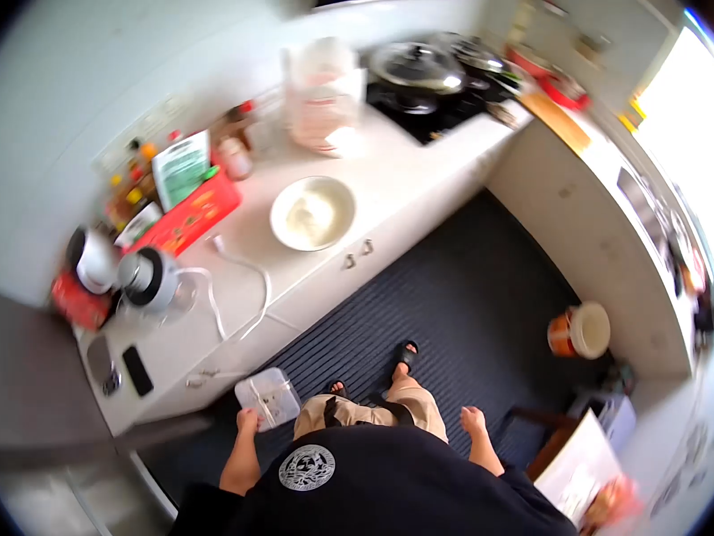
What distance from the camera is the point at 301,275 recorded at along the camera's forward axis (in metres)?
0.710

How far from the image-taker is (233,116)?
2.253 ft

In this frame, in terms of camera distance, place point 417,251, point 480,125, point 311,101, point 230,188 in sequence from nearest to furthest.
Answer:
point 311,101 → point 230,188 → point 480,125 → point 417,251

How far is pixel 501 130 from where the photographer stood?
93.4 centimetres

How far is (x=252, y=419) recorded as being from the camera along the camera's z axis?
1.944 ft

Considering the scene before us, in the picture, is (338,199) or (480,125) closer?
(338,199)

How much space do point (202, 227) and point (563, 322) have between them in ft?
5.755

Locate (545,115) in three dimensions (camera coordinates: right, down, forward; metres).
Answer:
(0.838, -0.683, 0.868)

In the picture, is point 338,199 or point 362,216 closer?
point 338,199

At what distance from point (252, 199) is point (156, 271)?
36.3 cm

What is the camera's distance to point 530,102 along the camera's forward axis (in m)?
0.882

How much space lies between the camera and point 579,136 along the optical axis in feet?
2.699

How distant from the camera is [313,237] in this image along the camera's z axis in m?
0.683

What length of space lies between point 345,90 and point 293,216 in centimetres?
35.0

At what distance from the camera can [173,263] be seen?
579mm

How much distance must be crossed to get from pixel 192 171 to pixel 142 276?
0.289m

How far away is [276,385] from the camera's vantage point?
111.3 centimetres

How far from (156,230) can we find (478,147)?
3.703 ft

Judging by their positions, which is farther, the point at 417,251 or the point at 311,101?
the point at 417,251

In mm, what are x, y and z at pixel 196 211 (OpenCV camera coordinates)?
(-446, -158, 660)

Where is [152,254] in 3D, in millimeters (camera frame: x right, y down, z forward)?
(-488, -35, 522)

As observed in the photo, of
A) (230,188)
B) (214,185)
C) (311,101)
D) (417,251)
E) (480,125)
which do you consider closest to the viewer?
(311,101)

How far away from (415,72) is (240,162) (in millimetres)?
668
